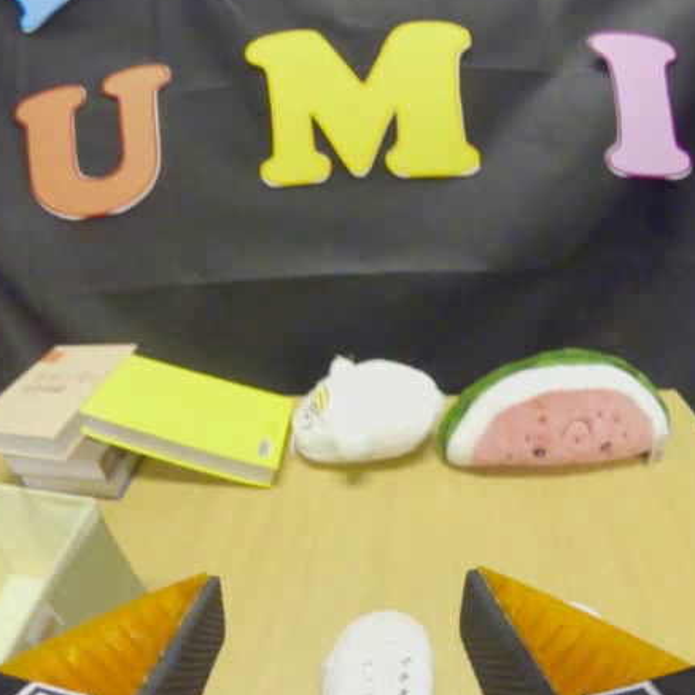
In a mirror-image copy of this picture, where would the watermelon-slice plush be relative to the yellow book: right or left? left
Once the picture is given a quarter turn to the right, is the watermelon-slice plush positioned higher or lower than the yellow book? lower
